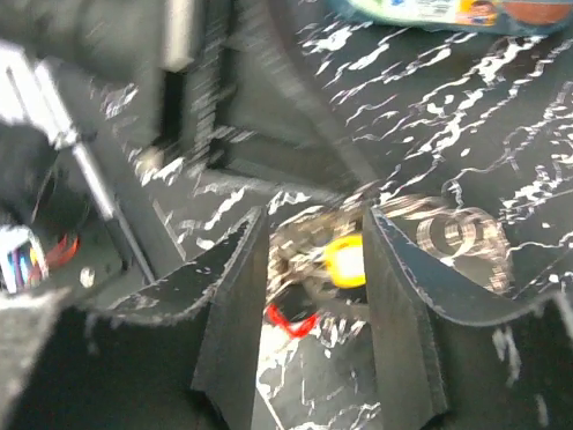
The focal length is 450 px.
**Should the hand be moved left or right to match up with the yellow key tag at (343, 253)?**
Confirmed: right.

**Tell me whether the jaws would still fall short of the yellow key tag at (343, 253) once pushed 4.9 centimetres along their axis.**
no

